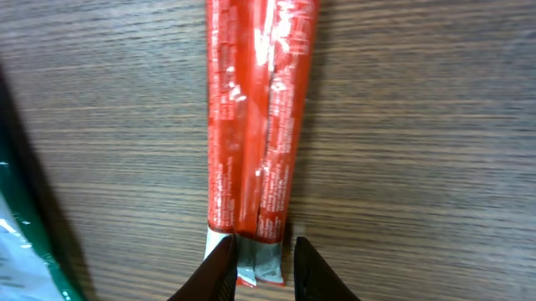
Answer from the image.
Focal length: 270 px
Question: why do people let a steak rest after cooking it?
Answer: resting helps the meat hold on to more of its juices when you cut it.

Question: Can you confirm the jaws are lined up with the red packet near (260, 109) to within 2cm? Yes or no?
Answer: no

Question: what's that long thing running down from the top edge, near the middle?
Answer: a shiny red strip with a whitish end

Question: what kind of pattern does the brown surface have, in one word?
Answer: woodgrain

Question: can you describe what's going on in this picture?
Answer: a long, shiny red strip with a pale end lies on a brown surface. two dark gripper tips reach in from the bottom, close to the pale end. there's also something green and white partly in view at the left edge.

